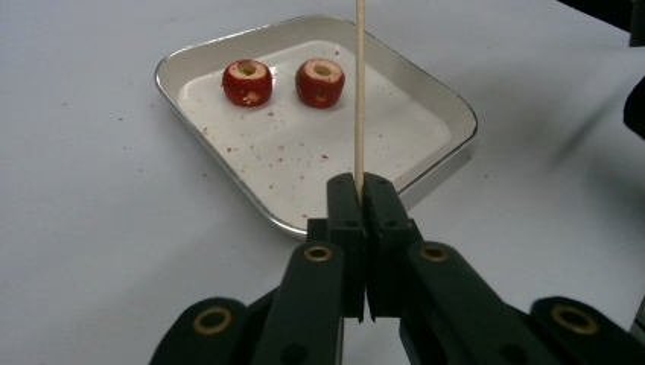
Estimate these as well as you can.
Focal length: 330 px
Judging by eye, the white tray is 18.3 cm from the camera.
Edge to edge, the cored fruit at (247,79) spans 2.7 cm.
